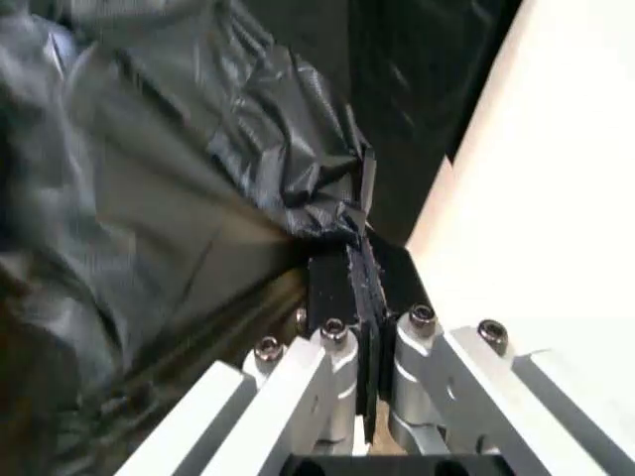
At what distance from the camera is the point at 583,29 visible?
0.766 feet

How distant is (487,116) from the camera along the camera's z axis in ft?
0.96

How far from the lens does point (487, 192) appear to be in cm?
33.0

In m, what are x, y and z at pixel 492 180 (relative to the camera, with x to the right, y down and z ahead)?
(0.181, -0.044, 0.322)

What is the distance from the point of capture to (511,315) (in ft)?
1.21

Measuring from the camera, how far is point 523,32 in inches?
9.94

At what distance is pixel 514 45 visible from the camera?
26.1cm

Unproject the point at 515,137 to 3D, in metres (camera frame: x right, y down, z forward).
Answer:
(0.185, -0.070, 0.291)

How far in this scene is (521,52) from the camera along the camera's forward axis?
0.857 feet

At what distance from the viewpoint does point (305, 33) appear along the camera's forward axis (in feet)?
1.12

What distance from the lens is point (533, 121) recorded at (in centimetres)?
27.7

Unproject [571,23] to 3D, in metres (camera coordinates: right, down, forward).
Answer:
(0.193, -0.120, 0.237)
